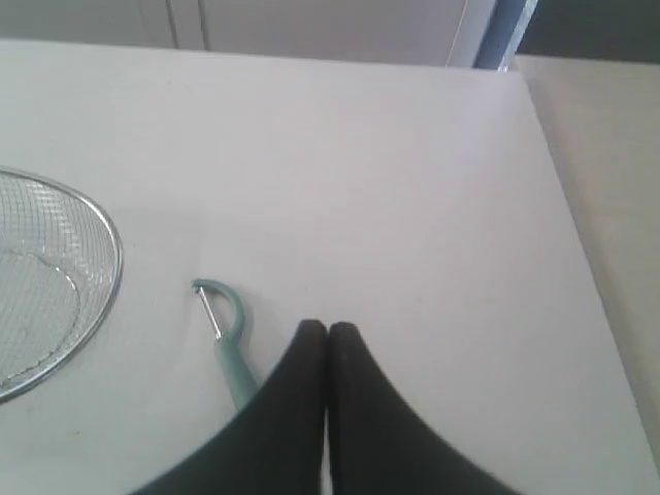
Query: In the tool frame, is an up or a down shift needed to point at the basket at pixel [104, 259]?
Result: Down
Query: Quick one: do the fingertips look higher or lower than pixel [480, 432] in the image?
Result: Higher
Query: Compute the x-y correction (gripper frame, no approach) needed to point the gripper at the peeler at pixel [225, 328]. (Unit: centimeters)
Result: Left by 8.4 centimeters, down by 15.2 centimeters
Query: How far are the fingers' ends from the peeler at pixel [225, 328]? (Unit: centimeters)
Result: 31.8 centimeters
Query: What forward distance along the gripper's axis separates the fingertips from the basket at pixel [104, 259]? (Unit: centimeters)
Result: 27.8 centimeters
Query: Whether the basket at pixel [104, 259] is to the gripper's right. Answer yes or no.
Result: No
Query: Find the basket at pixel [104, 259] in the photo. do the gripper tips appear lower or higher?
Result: Lower
